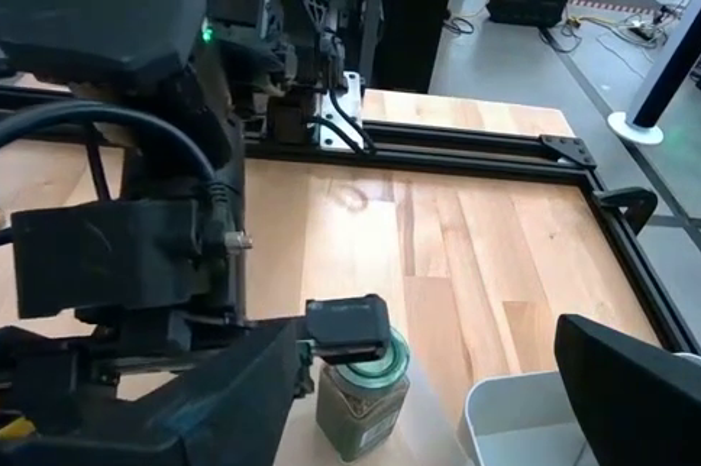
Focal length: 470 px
In the wrist camera view, aligning the jaws with the green-lidded spice jar at (362,388) takes a move of 20 millimeters to the left and 103 millimeters down.
The photo places the green-lidded spice jar at (362,388) at a depth of 263 millimeters.
